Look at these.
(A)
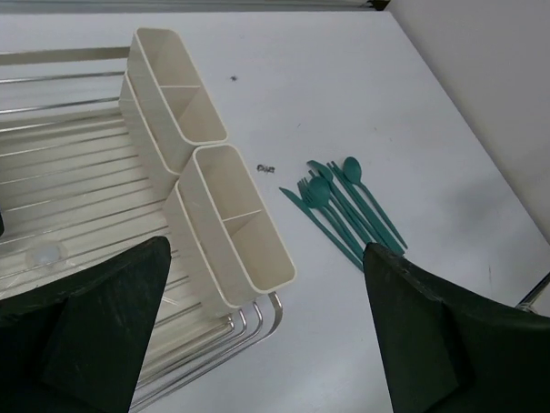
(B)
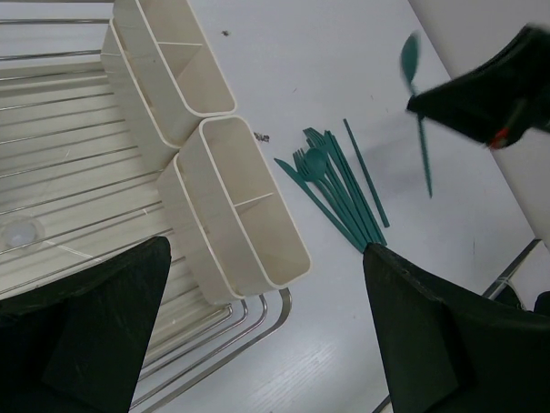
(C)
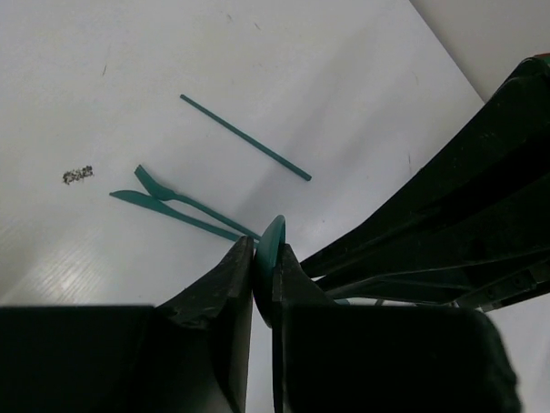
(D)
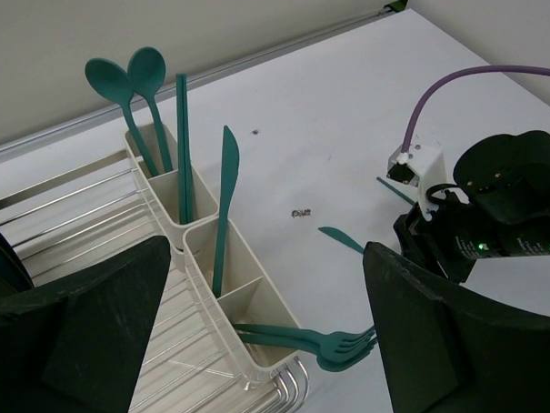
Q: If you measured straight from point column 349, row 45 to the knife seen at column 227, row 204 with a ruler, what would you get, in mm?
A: 588
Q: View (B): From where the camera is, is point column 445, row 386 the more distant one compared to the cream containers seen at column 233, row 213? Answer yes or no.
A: no
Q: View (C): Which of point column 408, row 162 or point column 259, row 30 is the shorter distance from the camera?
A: point column 259, row 30
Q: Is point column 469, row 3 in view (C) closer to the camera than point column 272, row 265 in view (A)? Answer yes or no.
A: no
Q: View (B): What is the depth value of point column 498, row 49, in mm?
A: 718
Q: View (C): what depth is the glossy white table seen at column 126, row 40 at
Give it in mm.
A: 388
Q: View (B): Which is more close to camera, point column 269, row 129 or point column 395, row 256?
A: point column 395, row 256
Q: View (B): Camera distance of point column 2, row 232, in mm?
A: 310
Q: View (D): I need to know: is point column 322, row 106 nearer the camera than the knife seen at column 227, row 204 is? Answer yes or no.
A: no
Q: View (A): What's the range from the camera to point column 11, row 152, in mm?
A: 385
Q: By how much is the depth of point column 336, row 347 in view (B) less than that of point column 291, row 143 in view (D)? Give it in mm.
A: 135
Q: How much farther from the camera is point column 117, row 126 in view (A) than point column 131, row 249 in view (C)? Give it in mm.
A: 74
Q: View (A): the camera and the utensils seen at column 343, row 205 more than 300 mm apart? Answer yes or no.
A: yes
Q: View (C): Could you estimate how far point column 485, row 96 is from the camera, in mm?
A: 637
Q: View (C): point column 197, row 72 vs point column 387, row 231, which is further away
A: point column 197, row 72
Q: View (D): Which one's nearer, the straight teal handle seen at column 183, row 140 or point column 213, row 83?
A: straight teal handle seen at column 183, row 140
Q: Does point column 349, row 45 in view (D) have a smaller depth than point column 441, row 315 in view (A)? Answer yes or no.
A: no
